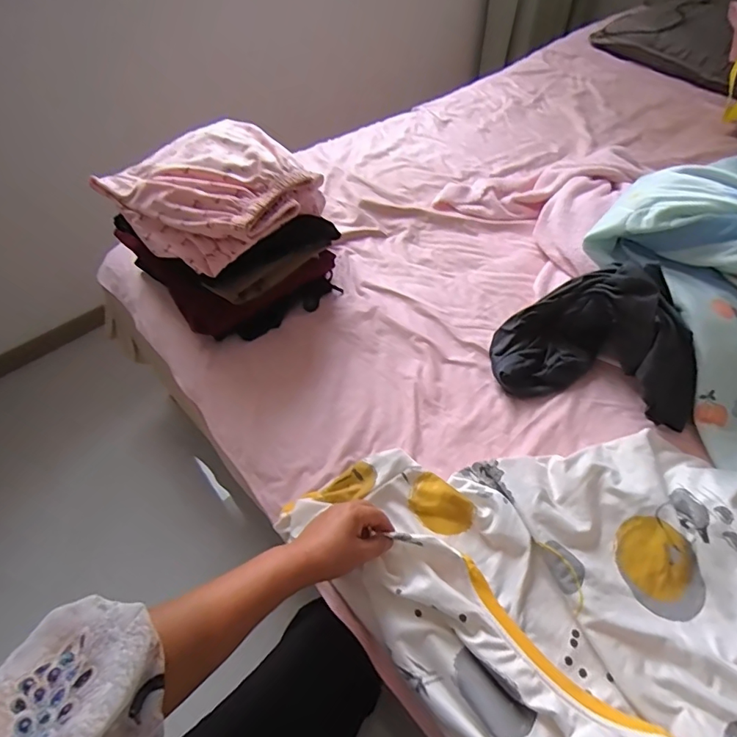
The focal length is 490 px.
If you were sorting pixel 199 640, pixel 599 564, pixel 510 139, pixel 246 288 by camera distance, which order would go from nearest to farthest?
pixel 199 640, pixel 599 564, pixel 246 288, pixel 510 139

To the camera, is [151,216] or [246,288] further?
[246,288]

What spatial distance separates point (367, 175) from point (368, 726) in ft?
4.695

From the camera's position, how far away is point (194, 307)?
0.742 meters

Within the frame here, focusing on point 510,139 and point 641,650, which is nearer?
point 641,650

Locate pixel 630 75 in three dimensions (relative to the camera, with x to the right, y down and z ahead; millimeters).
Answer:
(712, -798, 1330)

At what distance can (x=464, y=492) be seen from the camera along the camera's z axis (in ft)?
1.951

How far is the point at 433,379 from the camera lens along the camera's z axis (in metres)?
0.717

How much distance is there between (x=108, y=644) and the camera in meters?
0.347

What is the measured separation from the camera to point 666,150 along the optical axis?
3.657 ft

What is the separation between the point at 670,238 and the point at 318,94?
109.7 cm

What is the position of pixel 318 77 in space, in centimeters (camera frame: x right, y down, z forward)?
(-13.8, -79.9, 134.1)

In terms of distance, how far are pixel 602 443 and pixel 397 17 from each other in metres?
1.410

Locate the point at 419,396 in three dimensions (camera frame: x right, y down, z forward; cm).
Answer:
(7.3, 3.9, 69.9)

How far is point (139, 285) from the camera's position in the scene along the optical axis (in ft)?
2.872

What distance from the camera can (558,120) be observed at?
118.3 centimetres

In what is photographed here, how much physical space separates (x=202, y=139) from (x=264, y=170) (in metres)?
0.126

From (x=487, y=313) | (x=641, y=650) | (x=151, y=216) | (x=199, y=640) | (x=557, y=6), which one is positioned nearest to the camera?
(x=199, y=640)

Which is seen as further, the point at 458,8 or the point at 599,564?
the point at 458,8

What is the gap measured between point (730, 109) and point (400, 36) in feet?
3.091

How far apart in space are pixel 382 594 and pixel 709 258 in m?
0.609

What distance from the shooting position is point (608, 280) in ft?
2.170

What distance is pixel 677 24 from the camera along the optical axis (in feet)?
4.347
